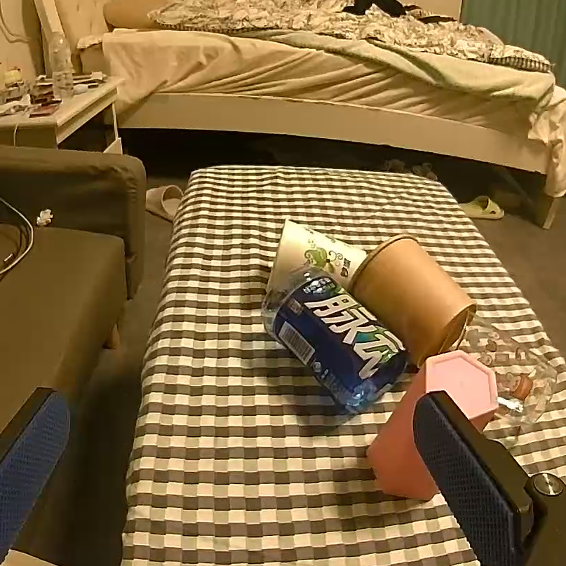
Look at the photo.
[request] Cutting a strip off one side of this photo to lose the blue bottle at (316, 318) but keep the brown paper cup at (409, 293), which side should I cut, right or left?
[reply] Left
[request] Is it untrue that the brown paper cup is not right of the blue bottle at (316, 318)?
[reply] Yes
[request] Would rotating the camera to the left push the pink box at (460, 375) further from the centre of view?
[reply] Yes
